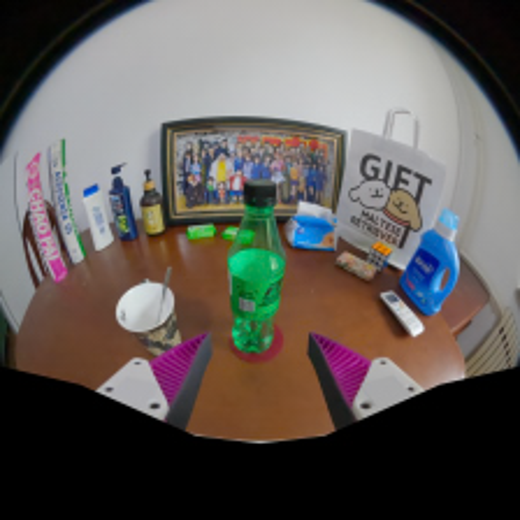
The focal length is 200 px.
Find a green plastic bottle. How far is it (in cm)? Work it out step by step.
Position in the image: (256, 256)
Edges: (228, 266), (284, 266)
Span in pixels = 284 - 228 = 56 px
Actual span ≈ 5.7 cm
Depth = focal length * actual span / span in pixels = 200 * 5.7 / 56 = 20.4 cm
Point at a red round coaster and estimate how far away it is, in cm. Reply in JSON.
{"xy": [277, 344], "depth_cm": 31.2}
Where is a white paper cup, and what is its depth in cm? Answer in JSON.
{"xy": [138, 309], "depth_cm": 27.3}
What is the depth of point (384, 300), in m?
0.396
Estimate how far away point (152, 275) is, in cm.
43.3
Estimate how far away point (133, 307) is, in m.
0.265
